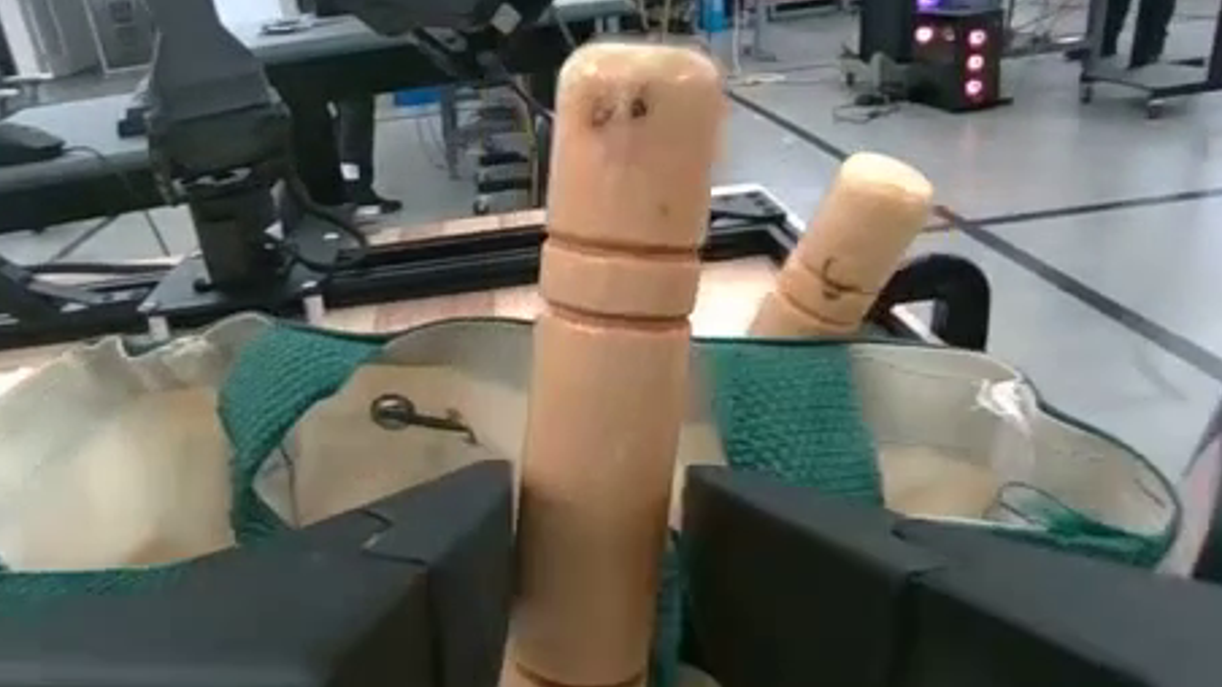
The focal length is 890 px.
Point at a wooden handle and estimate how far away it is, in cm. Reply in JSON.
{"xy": [639, 90], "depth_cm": 8.5}
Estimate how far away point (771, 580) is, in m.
0.077
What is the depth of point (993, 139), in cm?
378.2
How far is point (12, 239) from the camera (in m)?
0.891
